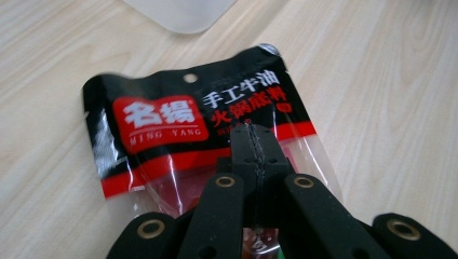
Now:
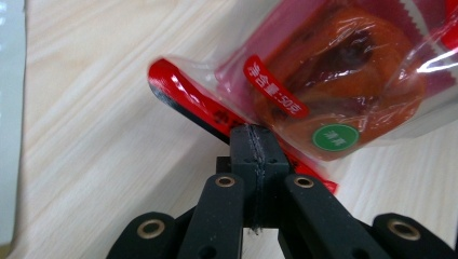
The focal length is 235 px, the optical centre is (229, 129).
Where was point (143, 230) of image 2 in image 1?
on the gripper
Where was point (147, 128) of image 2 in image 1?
[94, 238]
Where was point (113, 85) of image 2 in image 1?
[50, 182]
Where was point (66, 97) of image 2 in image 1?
out of view
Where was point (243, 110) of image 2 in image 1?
hidden
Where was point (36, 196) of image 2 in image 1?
out of view
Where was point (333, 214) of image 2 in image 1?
on the gripper
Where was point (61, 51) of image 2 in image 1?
out of view
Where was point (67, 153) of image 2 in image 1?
out of view
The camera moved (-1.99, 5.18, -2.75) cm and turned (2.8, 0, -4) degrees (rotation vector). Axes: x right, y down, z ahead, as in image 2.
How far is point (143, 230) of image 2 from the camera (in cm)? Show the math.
Same point in image 1: it moves with the camera, so can't triangulate
Estimated depth ~ 5.5 cm
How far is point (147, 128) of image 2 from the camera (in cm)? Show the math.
Same point in image 1: (94, 238)
Lens distortion: small
Without the rotation = (94, 238) rotated by (-2.8, 0, 4) degrees = (83, 242)
Parallax in y = 242 - 128 = 114 px
Pixels from centre = 242 - 129 = 113 px
Depth = (focal length * move down - pixels from centre * move ahead) / parallax = (235 * 5.18 - 113 * (-2.75)) / 114 = (1217.3 - (-310.75)) / 114 = 1528.05 / 114 = 13.4 cm
